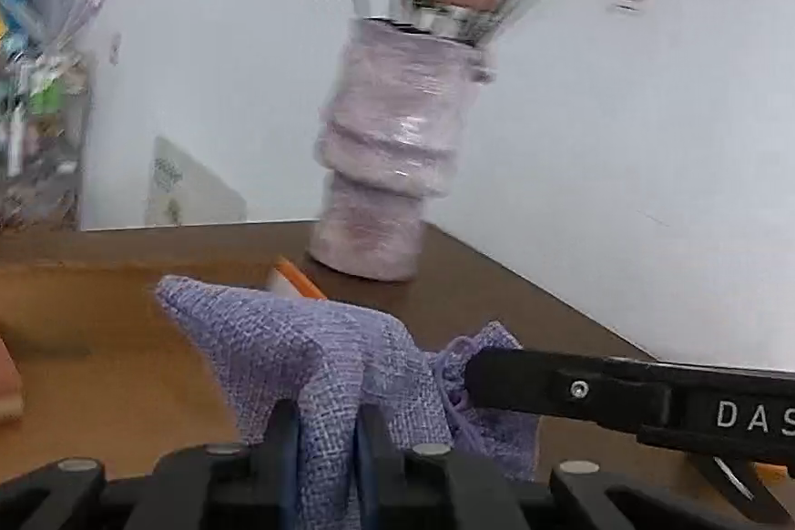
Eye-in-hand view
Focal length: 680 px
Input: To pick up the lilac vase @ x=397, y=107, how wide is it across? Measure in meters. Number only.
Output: 0.126
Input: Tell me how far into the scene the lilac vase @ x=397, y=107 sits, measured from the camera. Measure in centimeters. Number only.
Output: 57.8
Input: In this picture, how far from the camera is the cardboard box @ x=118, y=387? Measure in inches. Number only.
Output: 15.7
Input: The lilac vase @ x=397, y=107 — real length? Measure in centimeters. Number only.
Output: 23.2
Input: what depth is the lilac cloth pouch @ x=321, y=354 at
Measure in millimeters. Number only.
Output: 141
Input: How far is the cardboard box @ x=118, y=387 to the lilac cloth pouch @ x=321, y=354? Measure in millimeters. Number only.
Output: 294
